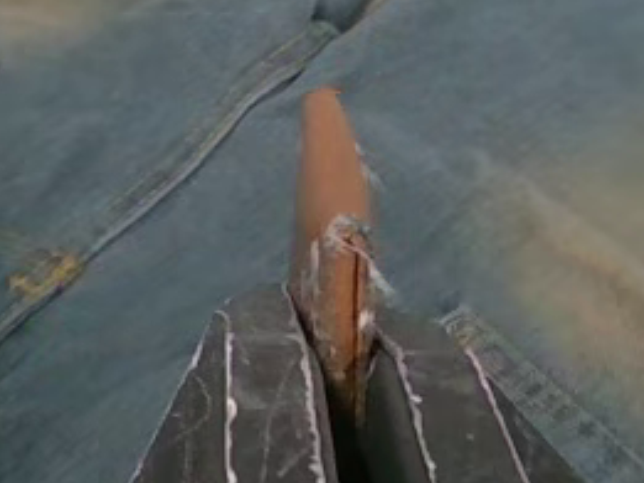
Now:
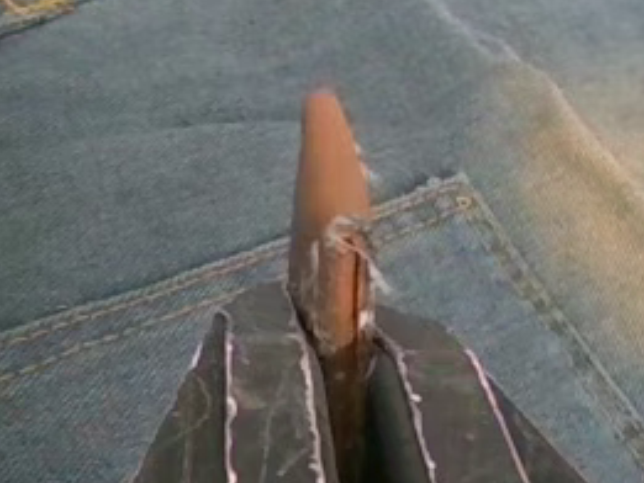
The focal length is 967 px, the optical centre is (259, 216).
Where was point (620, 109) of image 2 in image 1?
[614, 172]
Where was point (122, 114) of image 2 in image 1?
[140, 355]
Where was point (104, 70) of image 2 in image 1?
[118, 319]
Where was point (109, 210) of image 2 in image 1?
hidden
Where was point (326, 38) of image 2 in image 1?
hidden
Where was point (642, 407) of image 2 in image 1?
out of view
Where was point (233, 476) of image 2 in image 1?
on the gripper
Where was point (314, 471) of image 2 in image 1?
on the gripper
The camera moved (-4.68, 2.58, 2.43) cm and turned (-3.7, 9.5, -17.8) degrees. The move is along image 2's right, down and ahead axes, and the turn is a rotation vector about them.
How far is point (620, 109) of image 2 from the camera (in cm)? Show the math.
Match in image 1: (614, 172)
Lens distortion: small
Corrected for the turn = (614, 172) rotated by (3.7, -9.5, 17.8) degrees = (450, 195)
Parallax in x = 450 - 620 = -170 px
Pixels from centre = 450 - 259 = 191 px
Depth = (focal length * move right - pixels from centre * move ahead) / parallax = (967 * (-4.68) - 191 * 2.43) / (-170) = (-4525.56 - 464.13) / (-170) = -4989.69 / (-170) = 29.4 cm
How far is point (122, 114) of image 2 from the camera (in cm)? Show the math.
Match in image 1: (140, 355)
Lens distortion: small
Corrected for the turn = (140, 355) rotated by (3.7, -9.5, 17.8) degrees = (-53, 227)
Parallax in x = -53 - 122 = -175 px
Pixels from centre = -53 - 259 = -312 px
Depth = (focal length * move right - pixels from centre * move ahead) / parallax = (967 * (-4.68) - (-312) * 2.43) / (-175) = (-4525.56 - (-758.16)) / (-175) = -3767.4 / (-175) = 21.5 cm
